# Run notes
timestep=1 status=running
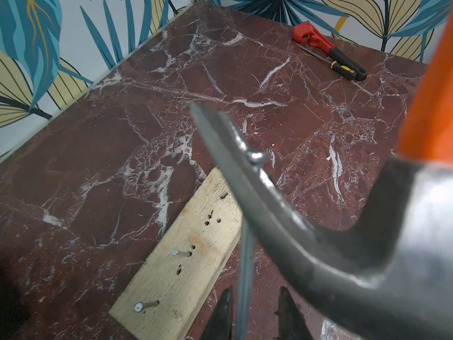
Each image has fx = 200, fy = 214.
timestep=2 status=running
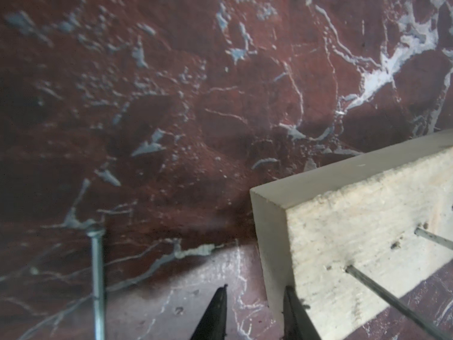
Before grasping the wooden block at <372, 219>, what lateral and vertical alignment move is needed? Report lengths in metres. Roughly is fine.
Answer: right by 0.06 and up by 0.02
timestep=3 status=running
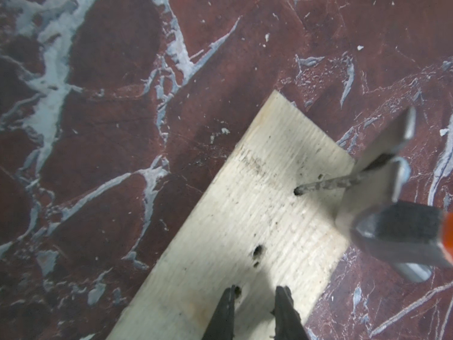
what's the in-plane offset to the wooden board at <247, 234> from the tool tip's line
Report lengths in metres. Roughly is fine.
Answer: left by 0.00 and up by 0.02
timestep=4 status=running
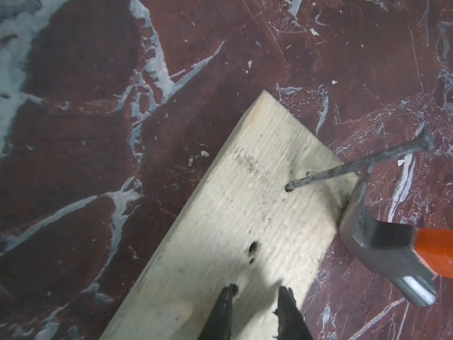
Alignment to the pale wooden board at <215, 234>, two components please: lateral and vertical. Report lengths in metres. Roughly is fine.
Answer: left by 0.02 and up by 0.02
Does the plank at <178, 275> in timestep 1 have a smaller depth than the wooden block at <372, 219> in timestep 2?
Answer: No.
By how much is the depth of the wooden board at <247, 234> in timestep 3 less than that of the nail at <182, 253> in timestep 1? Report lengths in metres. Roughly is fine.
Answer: 0.15
